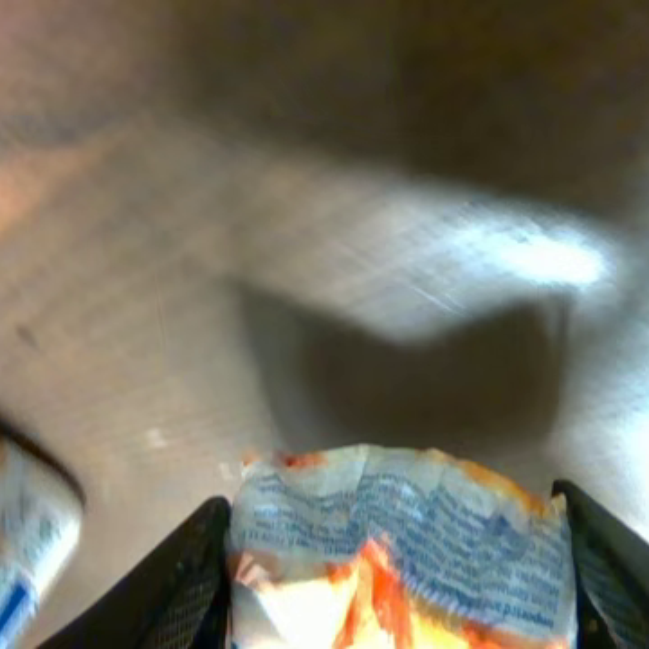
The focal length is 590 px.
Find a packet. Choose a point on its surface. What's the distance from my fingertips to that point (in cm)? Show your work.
Where the fingertips would meet: at (379, 537), depth ~ 9.5 cm
Packet: at (399, 550), depth ~ 7.6 cm
Forward = object depth - fingertip depth = 7.6 - 9.5 = -1.9 cm
Right of the fingertips ~ 0.3 cm
Down from the fingertips ~ -0.5 cm
Distance = sqrt(forward**2 + right**2 + down**2) = sqrt((-1.9)**2 + 0.3**2 + (-0.5)**2) = 2.0 cm
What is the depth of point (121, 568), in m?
0.203
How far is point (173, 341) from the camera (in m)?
0.106
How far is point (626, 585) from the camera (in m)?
0.069
